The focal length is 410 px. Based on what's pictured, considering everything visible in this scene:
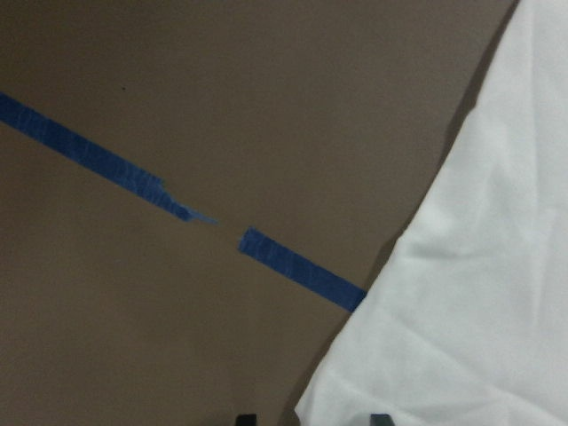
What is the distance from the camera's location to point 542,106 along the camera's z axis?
0.160 metres

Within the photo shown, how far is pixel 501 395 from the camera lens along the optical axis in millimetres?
160

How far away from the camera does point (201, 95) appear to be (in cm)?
16.0

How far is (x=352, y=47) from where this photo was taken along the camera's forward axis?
16.0 cm

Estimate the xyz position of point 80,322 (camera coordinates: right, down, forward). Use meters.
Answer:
(-0.080, 0.042, 0.161)

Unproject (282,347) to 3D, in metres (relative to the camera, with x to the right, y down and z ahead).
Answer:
(-0.001, 0.051, 0.161)

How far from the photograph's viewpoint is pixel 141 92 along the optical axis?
0.526 feet

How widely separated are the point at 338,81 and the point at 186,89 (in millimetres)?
59

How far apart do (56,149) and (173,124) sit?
0.153 feet

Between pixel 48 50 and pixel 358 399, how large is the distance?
18.2 centimetres

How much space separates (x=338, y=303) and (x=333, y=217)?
3.4cm

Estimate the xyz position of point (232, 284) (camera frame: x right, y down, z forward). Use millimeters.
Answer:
(-20, 27, 161)

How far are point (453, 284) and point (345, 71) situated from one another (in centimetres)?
9.3

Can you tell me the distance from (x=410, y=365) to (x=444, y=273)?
38 millimetres

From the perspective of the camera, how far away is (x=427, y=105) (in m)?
0.161

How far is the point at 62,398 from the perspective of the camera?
16.1cm

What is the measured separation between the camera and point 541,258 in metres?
0.161

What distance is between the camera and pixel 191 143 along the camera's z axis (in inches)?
6.32
